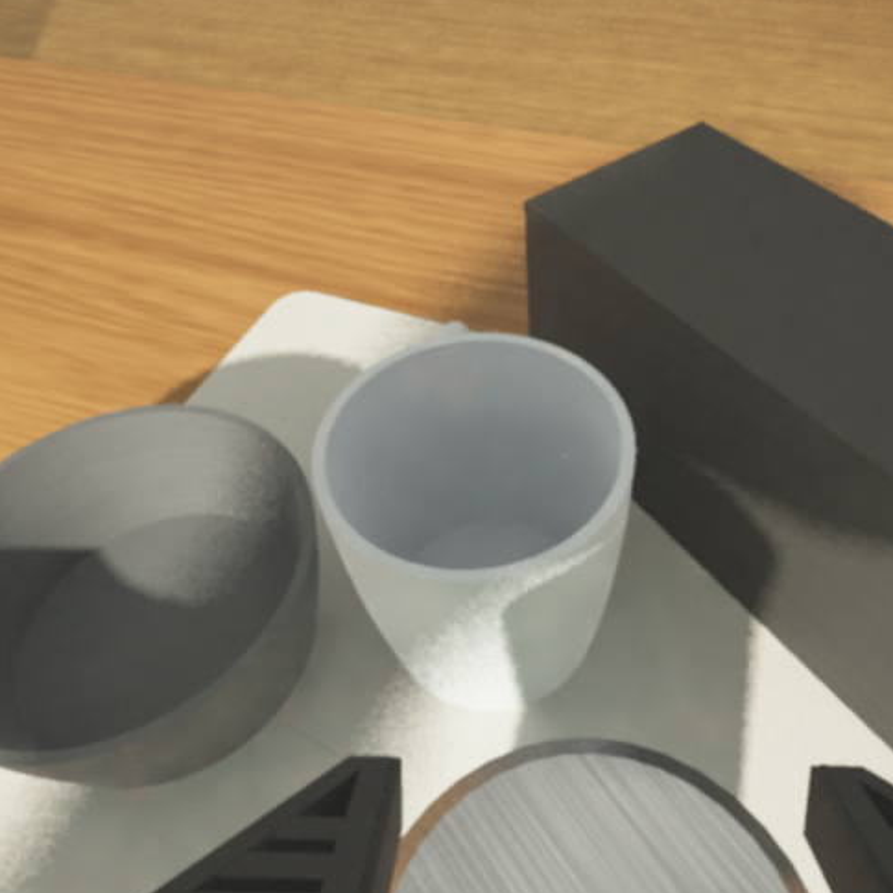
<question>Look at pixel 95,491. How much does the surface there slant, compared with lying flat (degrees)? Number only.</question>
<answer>78</answer>
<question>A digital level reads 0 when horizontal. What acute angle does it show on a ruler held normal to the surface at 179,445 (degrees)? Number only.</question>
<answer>11</answer>
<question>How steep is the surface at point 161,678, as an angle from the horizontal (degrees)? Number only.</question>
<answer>0</answer>
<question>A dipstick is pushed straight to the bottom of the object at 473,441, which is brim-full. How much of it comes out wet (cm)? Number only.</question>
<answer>8</answer>
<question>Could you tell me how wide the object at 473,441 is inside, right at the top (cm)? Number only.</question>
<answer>8</answer>
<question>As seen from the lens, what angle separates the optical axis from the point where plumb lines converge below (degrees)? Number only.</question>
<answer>41</answer>
